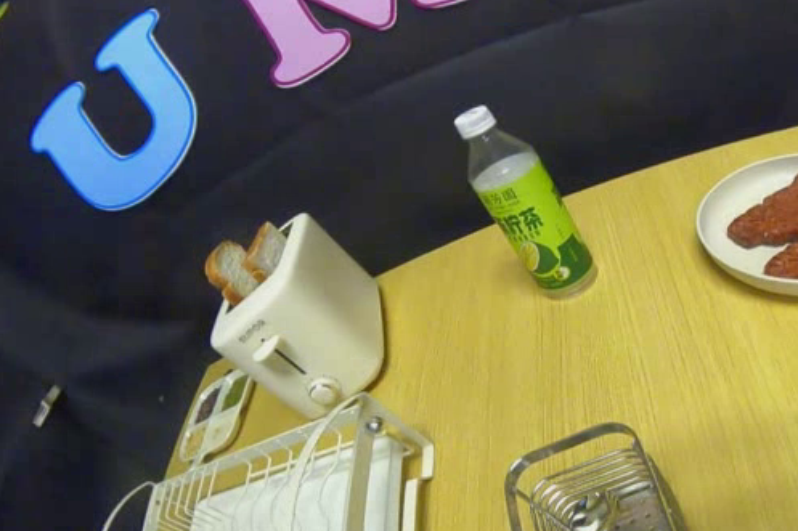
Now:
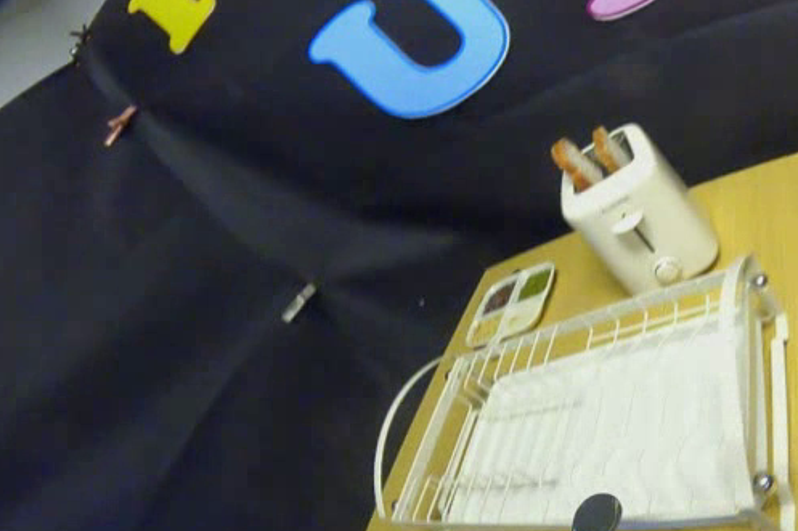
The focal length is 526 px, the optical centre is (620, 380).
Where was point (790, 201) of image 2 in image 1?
[467, 292]
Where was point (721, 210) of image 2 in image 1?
[401, 306]
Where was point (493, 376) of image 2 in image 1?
[191, 501]
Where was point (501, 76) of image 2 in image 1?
[190, 160]
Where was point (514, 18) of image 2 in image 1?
[203, 93]
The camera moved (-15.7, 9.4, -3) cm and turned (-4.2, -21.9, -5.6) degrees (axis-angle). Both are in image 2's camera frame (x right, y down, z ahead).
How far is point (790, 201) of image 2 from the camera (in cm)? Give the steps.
Match in image 1: (467, 292)
Lens distortion: too large to triangulate
Depth by eye ≈ 61.5 cm
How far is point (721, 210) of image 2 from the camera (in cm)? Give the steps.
Match in image 1: (401, 306)
Lens distortion: too large to triangulate
Depth by eye ≈ 69.1 cm
